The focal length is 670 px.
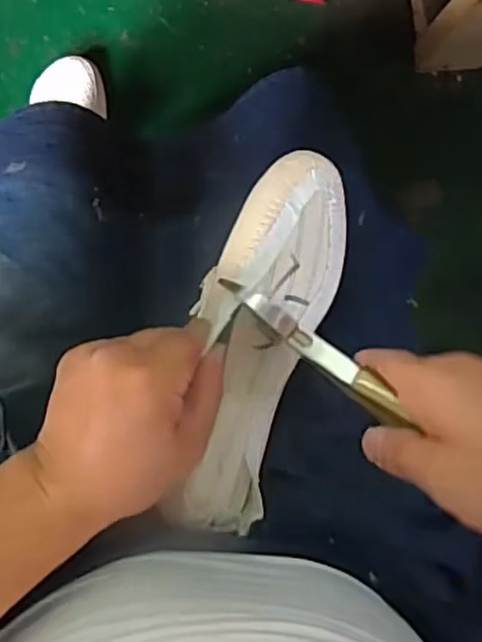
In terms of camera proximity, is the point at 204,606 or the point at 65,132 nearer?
the point at 204,606

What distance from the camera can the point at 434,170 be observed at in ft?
3.38

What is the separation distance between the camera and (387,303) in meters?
0.51

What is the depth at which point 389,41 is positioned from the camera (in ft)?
3.35

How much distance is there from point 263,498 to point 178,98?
64.9 centimetres

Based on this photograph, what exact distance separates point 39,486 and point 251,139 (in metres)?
0.32

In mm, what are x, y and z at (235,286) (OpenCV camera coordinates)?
(-4, -21, 385)

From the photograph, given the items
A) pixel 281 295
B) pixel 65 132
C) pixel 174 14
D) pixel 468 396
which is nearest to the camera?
pixel 468 396

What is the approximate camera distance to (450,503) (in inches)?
12.25

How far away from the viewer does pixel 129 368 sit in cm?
34.1

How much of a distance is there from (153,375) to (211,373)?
0.164ft

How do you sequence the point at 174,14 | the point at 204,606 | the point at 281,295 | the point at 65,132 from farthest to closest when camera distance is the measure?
the point at 174,14
the point at 65,132
the point at 281,295
the point at 204,606

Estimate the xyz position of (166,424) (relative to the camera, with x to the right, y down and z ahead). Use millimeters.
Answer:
(-38, 51, 351)

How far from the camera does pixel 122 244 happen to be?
510 mm

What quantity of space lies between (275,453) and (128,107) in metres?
0.63

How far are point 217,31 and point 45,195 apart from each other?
2.042 feet

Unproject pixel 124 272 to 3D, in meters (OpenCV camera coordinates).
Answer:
(-0.089, -0.038, 0.509)

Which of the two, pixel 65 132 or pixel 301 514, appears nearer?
pixel 301 514

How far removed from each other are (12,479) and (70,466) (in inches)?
1.28

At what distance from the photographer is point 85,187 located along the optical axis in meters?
0.49

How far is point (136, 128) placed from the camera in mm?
907

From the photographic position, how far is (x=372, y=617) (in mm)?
384

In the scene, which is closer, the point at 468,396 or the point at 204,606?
the point at 468,396
